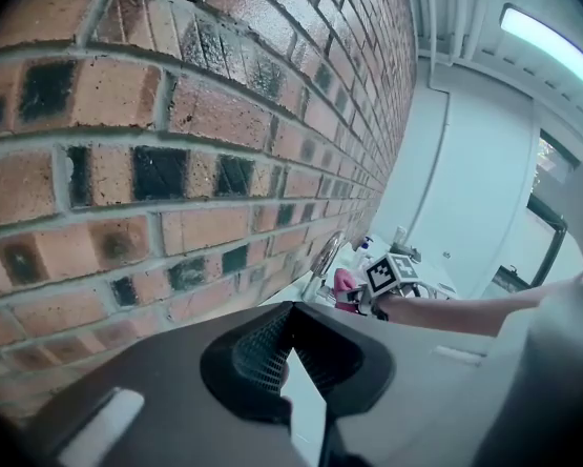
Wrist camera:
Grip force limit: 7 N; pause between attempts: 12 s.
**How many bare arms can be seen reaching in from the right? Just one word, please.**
One

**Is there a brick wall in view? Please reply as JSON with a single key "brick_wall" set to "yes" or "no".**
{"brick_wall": "yes"}

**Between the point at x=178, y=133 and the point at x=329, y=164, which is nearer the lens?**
point at x=178, y=133

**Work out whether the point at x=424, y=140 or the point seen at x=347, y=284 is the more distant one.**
point at x=424, y=140

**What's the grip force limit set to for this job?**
7 N

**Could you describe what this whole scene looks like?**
A wide, distorted view looks past dark gripper fingers toward a room with a brick wall on the left and pale walls on the right. A bare arm reaches in from the right, near a black-and-white patterned marker and something pink. A bright light shines overhead.

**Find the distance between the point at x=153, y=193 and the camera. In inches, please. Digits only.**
4.2

